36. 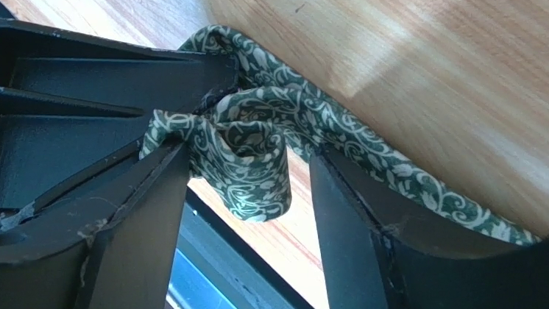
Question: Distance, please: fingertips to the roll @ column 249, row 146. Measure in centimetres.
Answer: Roughly 0.9 cm

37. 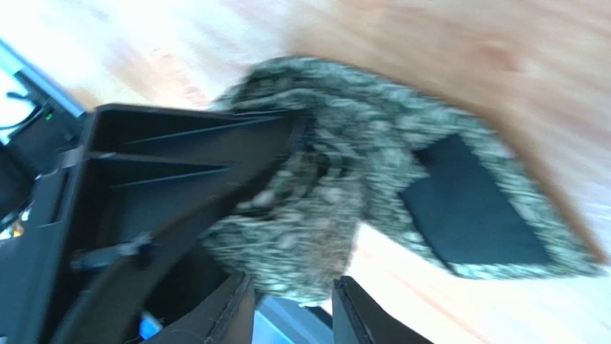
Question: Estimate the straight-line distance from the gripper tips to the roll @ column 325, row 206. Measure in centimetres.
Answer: Roughly 3.4 cm

